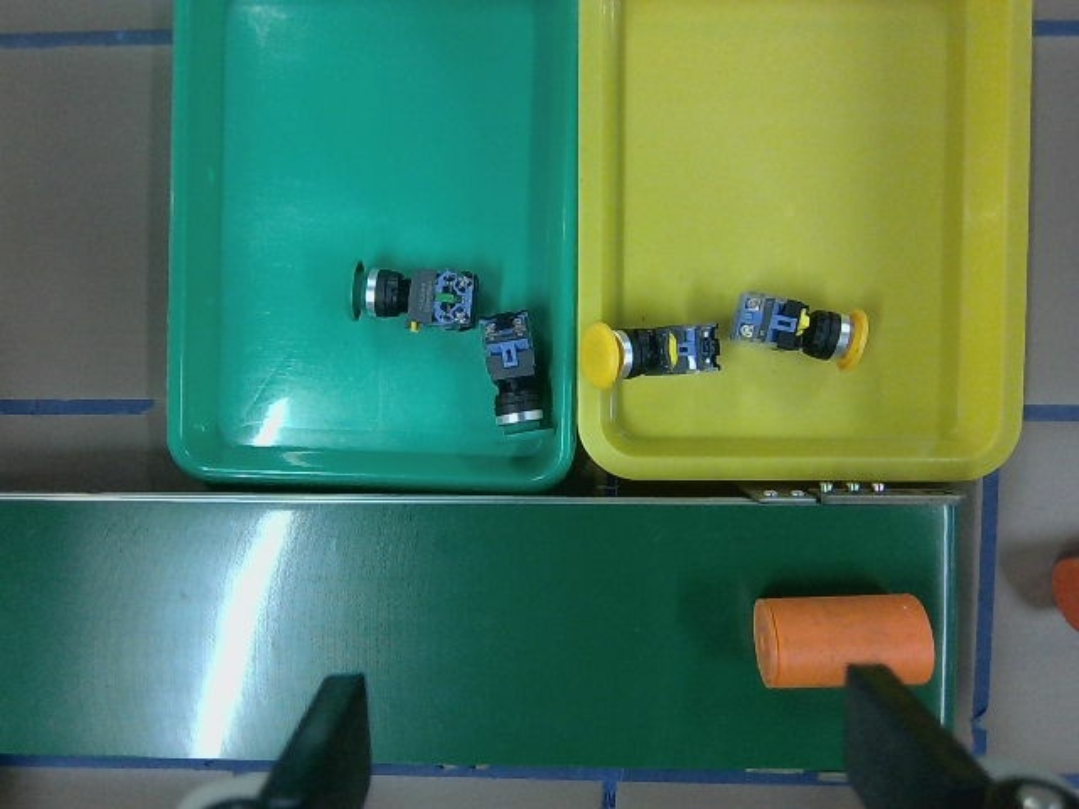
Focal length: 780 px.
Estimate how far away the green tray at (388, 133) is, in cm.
47.7
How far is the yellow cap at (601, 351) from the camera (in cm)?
44.9
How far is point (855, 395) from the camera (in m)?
0.495
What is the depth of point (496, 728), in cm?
44.1
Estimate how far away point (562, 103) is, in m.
0.480
